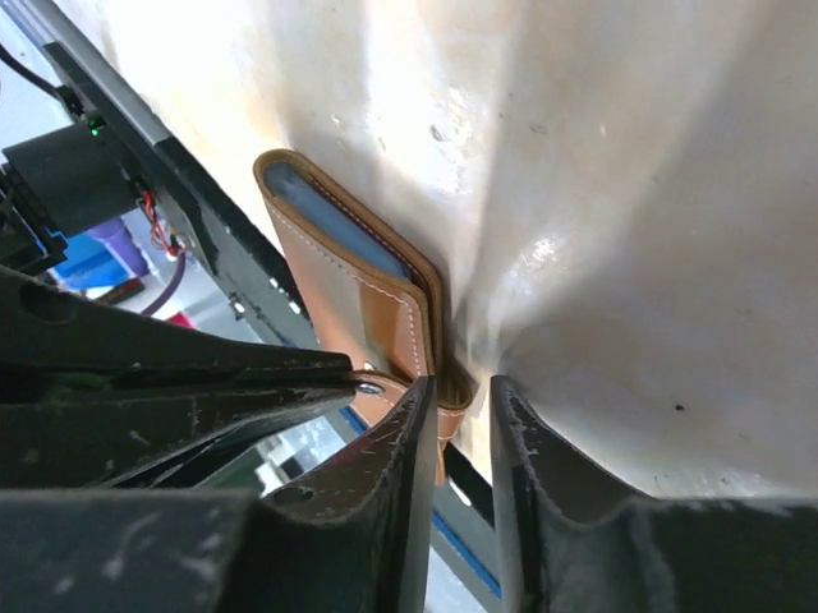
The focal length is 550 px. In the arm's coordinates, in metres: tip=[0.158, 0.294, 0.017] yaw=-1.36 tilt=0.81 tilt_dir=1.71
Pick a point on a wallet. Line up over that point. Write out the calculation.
Wallet: pixel (371, 286)
Going straight down, the gripper lands at: (485, 369)
Offset right in the picture ≈ -0.025 m
Offset up in the picture ≈ 0.025 m
Picture right, in the arm's axes = (cos(yaw), sin(yaw)) = (cos(-1.36), sin(-1.36)) = (0.209, -0.978)
Picture up, in the arm's axes = (-sin(yaw), cos(yaw)) = (0.978, 0.209)
Move = offset right × picture right + offset up × picture up = -0.025 × (0.209, -0.978) + 0.025 × (0.978, 0.209) = (0.019, 0.030) m
New position = tip + move = (0.158, 0.294) + (0.019, 0.030) = (0.177, 0.324) m
Length of the move = √(0.019² + 0.030²) = 0.036 m
Lined up before the move (within 0.02 m)? 0.036 ≥ 0.02, so no
